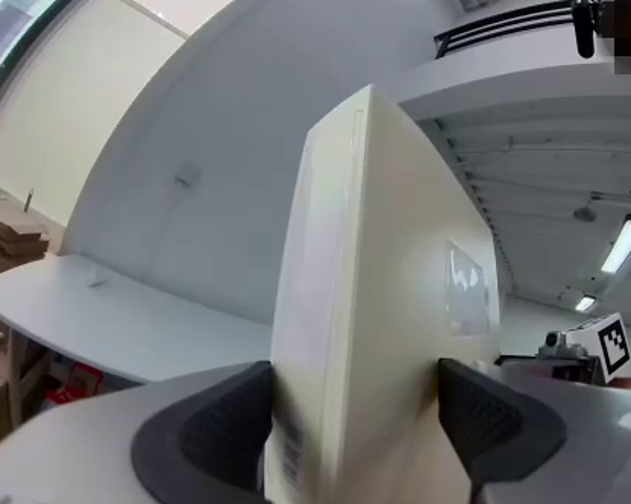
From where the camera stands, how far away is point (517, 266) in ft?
10.377

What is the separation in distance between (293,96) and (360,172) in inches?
52.28

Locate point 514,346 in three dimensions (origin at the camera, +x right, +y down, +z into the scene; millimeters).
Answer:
(4236, 2134, 3569)

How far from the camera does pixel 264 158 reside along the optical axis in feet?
3.655

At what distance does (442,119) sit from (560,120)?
92.6 centimetres

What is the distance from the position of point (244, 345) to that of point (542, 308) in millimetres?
5957

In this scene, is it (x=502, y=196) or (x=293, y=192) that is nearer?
(x=293, y=192)

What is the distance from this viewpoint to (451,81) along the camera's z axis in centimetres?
107.8

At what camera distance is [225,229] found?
107.7 cm

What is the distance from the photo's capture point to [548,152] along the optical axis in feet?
3.723

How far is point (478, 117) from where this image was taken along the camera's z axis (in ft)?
4.339

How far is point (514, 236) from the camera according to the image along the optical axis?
7.985ft

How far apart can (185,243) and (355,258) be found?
1.099m

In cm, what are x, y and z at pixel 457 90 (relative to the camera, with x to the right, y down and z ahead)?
(82.5, -102.3, 106.1)

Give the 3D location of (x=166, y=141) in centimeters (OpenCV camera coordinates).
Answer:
(-65.4, -45.9, 88.1)

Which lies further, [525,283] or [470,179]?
[525,283]

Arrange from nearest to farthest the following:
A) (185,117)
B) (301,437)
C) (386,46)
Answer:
(301,437), (185,117), (386,46)

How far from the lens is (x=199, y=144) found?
95.5cm

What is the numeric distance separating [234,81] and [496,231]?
3441mm

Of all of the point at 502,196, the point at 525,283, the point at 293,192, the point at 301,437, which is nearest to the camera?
the point at 301,437

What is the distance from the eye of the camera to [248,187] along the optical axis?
1099 mm

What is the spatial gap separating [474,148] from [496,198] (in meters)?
0.811

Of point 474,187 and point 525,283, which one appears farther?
point 525,283
